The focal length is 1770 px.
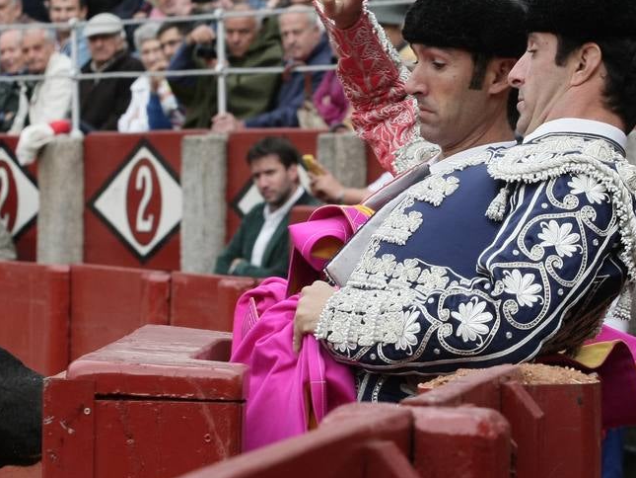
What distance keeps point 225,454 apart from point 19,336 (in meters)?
4.80

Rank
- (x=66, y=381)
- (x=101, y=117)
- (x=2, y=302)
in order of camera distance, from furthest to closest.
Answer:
(x=101, y=117)
(x=2, y=302)
(x=66, y=381)

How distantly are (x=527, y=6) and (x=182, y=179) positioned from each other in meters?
5.55

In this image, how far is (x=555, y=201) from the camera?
8.12 ft

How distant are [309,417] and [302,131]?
521cm

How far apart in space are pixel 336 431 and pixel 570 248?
762mm

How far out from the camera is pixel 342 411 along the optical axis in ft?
6.22

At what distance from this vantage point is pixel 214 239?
8250 millimetres

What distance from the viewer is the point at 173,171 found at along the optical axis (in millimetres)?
8441

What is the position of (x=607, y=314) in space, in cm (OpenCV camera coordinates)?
(47, 12, 288)

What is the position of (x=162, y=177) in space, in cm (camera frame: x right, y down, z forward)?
(-75, -30, 852)

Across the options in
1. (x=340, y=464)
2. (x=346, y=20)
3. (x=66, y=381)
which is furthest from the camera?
(x=346, y=20)

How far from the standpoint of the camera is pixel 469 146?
287 cm

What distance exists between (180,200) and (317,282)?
5777 mm

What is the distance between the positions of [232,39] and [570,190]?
590cm

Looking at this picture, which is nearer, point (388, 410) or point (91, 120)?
point (388, 410)

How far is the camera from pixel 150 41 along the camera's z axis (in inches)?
346

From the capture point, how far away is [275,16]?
328 inches

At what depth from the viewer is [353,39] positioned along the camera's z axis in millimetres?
3323

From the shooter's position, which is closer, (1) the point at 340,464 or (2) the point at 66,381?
(1) the point at 340,464

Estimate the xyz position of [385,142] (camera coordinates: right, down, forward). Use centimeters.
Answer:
(13, -19, 347)

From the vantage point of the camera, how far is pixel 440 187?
8.66 ft

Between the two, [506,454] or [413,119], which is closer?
[506,454]
